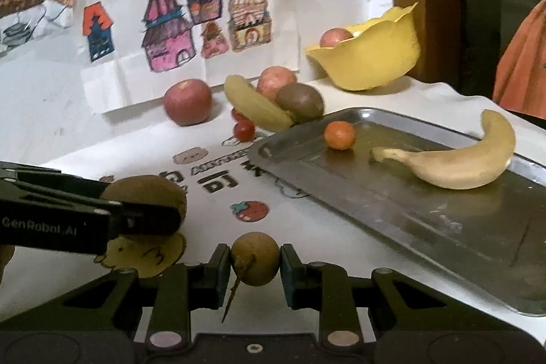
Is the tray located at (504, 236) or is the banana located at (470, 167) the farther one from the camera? the banana
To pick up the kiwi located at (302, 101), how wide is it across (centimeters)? 5.7 centimeters
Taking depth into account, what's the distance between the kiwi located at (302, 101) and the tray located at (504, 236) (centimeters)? 25.9 centimeters
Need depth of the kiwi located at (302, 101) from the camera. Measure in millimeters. 344 millimeters
